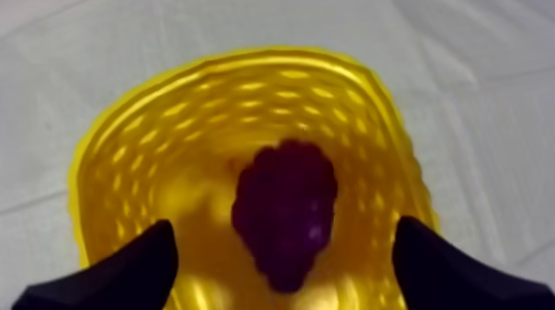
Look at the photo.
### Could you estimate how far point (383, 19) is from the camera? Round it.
roughly 31 cm

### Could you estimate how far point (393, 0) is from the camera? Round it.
roughly 32 cm

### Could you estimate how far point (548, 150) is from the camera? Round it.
roughly 29 cm

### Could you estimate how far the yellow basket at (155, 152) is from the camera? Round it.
roughly 24 cm

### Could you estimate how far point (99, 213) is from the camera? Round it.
roughly 18 cm

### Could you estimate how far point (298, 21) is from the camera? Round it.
roughly 31 cm

